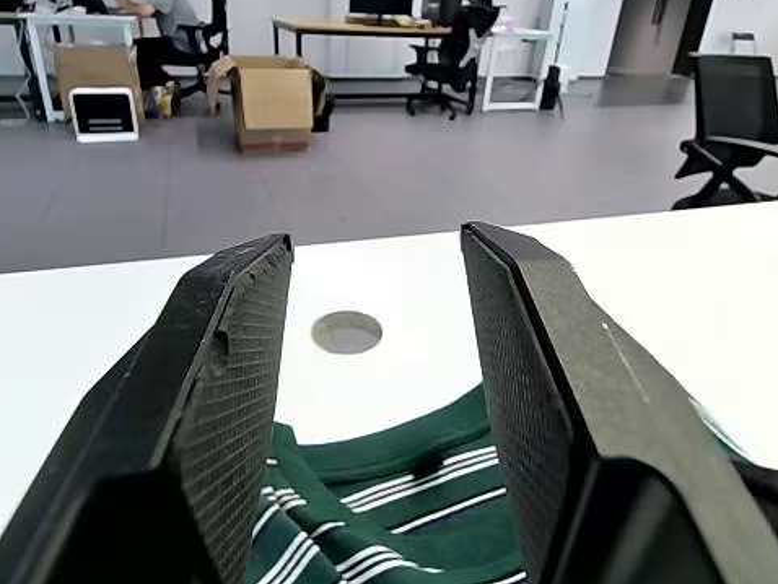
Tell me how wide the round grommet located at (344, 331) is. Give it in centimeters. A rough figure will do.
Around 5 centimeters across.
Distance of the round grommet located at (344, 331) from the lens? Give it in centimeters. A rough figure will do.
It's about 38 centimeters away.
